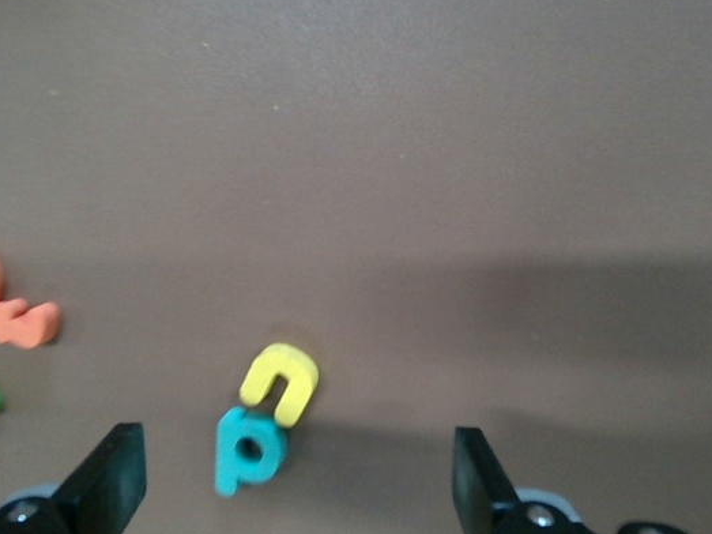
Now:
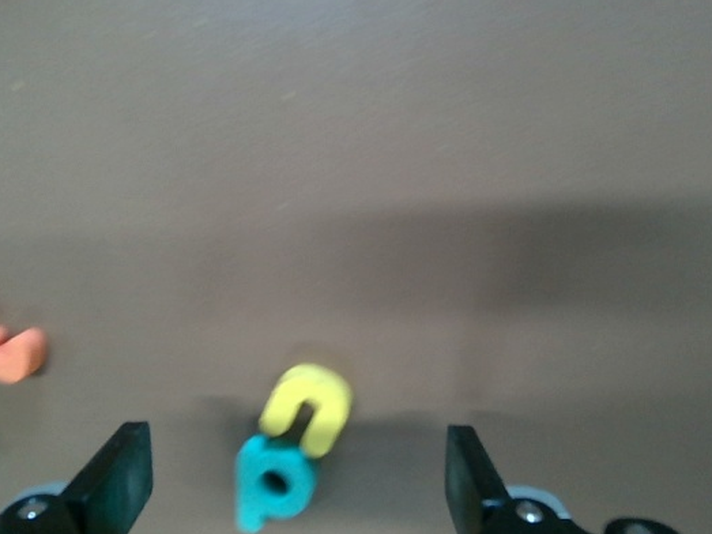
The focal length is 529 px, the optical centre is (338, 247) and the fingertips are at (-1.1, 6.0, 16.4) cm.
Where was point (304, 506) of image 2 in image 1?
[274, 472]
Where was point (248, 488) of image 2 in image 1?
[226, 453]
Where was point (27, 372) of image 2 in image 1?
[42, 340]
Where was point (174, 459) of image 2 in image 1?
[165, 426]
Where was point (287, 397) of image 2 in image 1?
[263, 370]
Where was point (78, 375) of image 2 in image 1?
[85, 346]
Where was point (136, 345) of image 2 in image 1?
[138, 322]
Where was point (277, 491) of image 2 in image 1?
[251, 457]
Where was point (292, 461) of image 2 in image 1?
[265, 430]
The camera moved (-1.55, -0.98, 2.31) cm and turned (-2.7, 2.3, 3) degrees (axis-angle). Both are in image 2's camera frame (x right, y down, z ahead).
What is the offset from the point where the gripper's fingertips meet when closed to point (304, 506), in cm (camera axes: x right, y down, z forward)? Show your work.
Same point in image 1: (274, 472)
Lens distortion: small
With the camera's turn undone = (274, 472) rotated by (2.7, -2.3, -3) degrees = (265, 448)
Shift in y = 448 − 506 = -58 px
Pixels from centre = 448 − 247 = 201 px
Depth = (focal length × move down − pixels from centre × move ahead) / shift = (529 × (-0.98) − 201 × 2.31) / (-58) = (-518.42 − 464.31) / (-58) = -982.73 / (-58) = 16.9 cm
Right of the camera = (x − centre x) × depth / focal length = (304 − 338) × 16.9 / 529 = -1.1 cm
Down from the camera = (y − centre y) × depth / focal length = (506 − 247) × 16.9 / 529 = 8.3 cm
From the fingertips = (right, down, depth) − fingertips = (-1.1, 8.3, 16.9) − (-1.1, 6.0, 16.4) = (0.0, 2.3, 0.5) cm
Would the fingertips close on that exact spot? no
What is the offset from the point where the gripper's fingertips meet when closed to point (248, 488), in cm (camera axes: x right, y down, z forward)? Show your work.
Same point in image 1: (226, 453)
Lens distortion: small
With the camera's turn undone = (226, 453) rotated by (2.7, -2.3, -3) degrees = (216, 433)
Shift in y = 433 − 488 = -55 px
Pixels from centre = 433 − 247 = 186 px
Depth = (focal length × move down − pixels from centre × move ahead) / shift = (529 × (-0.98) − 186 × 2.31) / (-55) = (-518.42 − 429.66) / (-55) = -948.08 / (-55) = 17.2 cm
Right of the camera = (x − centre x) × depth / focal length = (248 − 338) × 17.2 / 529 = -2.9 cm
Down from the camera = (y − centre y) × depth / focal length = (488 − 247) × 17.2 / 529 = 7.8 cm
From the fingertips = (right, down, depth) − fingertips = (-2.9, 7.8, 17.2) − (-1.1, 6.0, 16.4) = (-1.8, 1.8, 0.8) cm
Would the fingertips close on that exact spot? no
